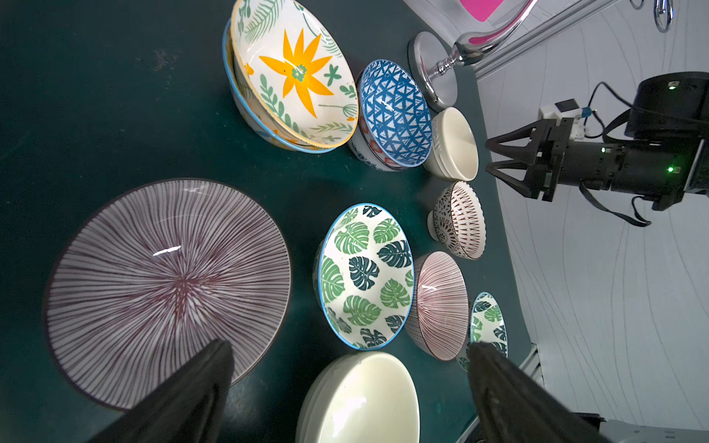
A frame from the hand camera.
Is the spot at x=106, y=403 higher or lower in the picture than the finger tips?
Lower

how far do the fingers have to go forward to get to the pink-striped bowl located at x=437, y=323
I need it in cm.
16.6 centimetres

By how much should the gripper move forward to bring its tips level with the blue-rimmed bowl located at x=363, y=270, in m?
0.158 metres

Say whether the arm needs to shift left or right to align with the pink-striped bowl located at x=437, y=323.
Right

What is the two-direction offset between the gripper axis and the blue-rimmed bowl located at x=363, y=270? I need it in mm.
14 millimetres right / 87 millimetres down

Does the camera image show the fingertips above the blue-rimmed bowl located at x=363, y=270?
No

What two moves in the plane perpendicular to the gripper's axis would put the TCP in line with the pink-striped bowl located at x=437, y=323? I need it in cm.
11.2 centimetres right / 17.6 centimetres down

